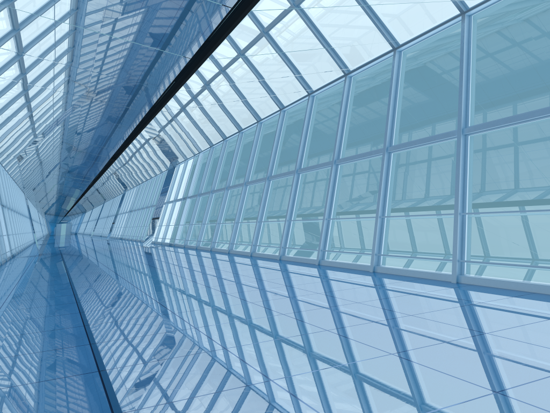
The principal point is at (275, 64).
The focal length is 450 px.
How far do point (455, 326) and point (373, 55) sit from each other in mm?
6722

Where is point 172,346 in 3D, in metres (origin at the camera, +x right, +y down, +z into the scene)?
(-0.92, 2.51, 4.06)

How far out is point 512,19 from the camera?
5702cm

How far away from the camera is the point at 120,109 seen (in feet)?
35.7

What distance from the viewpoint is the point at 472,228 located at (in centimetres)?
4732

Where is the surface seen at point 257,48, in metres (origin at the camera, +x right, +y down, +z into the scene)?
(-0.29, -0.27, 7.57)

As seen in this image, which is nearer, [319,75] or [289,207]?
[319,75]

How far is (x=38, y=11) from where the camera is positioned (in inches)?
256

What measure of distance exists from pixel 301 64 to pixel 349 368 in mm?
6609

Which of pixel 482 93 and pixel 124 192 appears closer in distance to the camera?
pixel 124 192

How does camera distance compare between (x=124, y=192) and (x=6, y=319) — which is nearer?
(x=6, y=319)

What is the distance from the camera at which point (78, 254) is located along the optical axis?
19678mm

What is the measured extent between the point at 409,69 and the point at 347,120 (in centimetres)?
1208

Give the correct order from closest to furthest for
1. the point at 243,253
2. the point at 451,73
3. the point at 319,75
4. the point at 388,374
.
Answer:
the point at 388,374
the point at 319,75
the point at 243,253
the point at 451,73

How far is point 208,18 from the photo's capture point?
604 cm

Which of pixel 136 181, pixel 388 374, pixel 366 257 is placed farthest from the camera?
pixel 366 257

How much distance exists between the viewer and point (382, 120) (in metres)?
46.8

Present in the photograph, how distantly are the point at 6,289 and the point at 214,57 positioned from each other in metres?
6.25

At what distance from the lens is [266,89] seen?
444 inches

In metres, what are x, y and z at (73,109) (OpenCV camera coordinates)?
(-5.07, 1.12, 11.42)

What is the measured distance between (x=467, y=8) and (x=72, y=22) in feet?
21.8

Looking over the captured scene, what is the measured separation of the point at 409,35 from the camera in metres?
9.26

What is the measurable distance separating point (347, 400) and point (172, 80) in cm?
651
